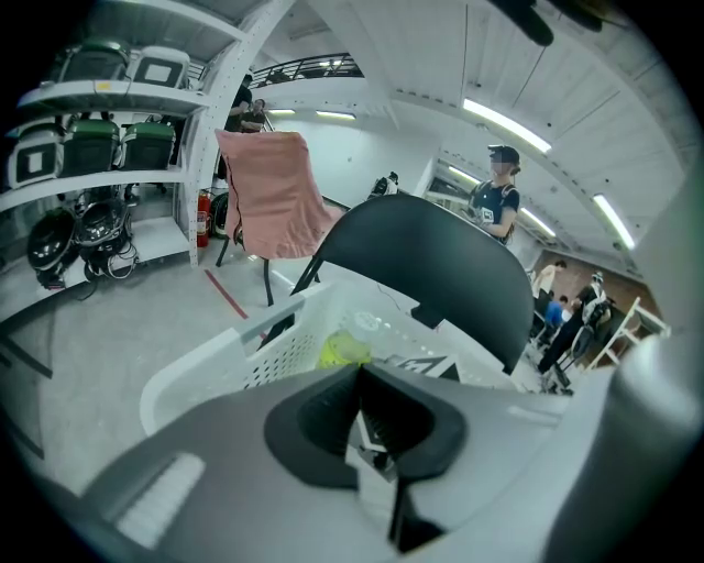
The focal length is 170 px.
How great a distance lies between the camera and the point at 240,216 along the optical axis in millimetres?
704

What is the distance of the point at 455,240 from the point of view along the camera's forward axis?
0.867ft

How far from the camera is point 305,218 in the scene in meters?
0.758

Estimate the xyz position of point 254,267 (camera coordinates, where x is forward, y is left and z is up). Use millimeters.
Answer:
(1153, 788, 106)

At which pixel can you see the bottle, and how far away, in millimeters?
(342, 351), 172 millimeters

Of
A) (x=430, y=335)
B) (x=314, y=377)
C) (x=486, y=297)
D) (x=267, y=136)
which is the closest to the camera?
(x=314, y=377)

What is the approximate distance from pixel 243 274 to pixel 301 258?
615 millimetres

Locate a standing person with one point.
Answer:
(501,192)

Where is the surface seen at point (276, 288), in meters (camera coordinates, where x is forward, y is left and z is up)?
(1.093, 0.565, -0.050)

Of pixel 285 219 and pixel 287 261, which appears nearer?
pixel 285 219

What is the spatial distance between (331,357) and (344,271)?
1.556 m

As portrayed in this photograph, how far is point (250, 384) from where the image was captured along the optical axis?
139mm

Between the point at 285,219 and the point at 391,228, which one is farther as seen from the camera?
the point at 285,219

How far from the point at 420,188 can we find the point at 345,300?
4.534 meters

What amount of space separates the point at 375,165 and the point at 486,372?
4358 mm

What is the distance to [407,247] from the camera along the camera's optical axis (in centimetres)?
27.4

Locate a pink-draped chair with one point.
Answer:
(275,198)

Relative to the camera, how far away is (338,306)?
25.2 cm

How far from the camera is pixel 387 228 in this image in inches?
10.94

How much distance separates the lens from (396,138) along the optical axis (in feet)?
10.125
